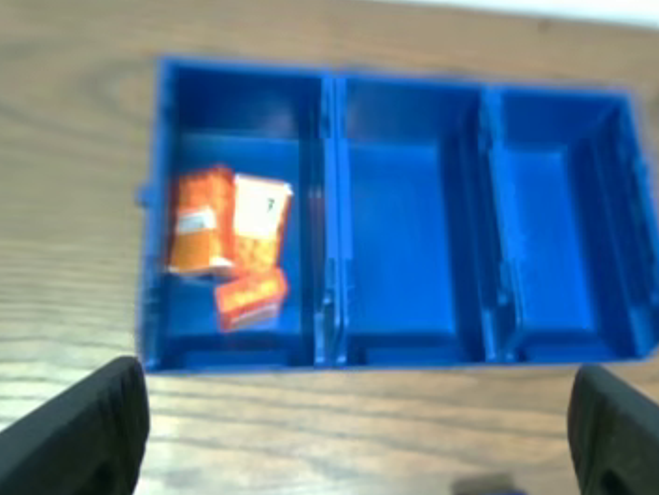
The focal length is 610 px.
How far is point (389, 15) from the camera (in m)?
0.49
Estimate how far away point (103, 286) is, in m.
0.37
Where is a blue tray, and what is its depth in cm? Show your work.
Location: (473, 256)
Edges: (146, 214), (654, 214)
Apparent size = 654 - 146 = 508 px
Physical size ~ 29.5 cm
Distance from the camera = focal length * physical size / apparent size = 610 * 29.5 / 508 = 35.4 cm
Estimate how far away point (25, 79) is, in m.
0.41
